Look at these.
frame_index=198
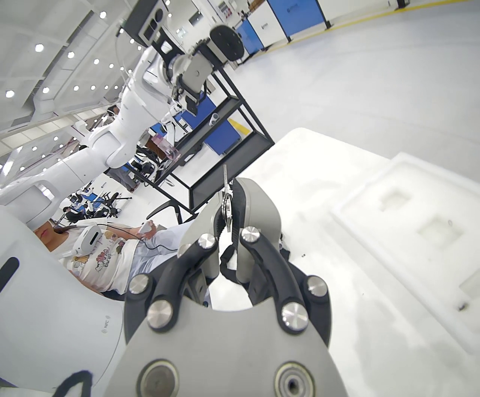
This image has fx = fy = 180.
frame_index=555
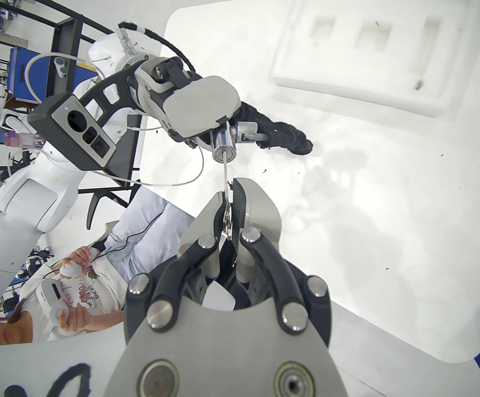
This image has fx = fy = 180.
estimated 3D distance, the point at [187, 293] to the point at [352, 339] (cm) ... 131
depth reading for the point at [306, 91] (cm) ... 38
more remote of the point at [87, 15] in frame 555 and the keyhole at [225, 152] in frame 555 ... point at [87, 15] in frame 555
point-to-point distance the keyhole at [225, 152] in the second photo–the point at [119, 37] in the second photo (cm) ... 20
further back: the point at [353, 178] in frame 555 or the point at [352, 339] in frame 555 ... point at [352, 339] in frame 555
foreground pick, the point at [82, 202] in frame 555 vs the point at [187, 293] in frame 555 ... point at [187, 293] in frame 555
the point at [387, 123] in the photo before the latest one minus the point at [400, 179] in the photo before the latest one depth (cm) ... 78
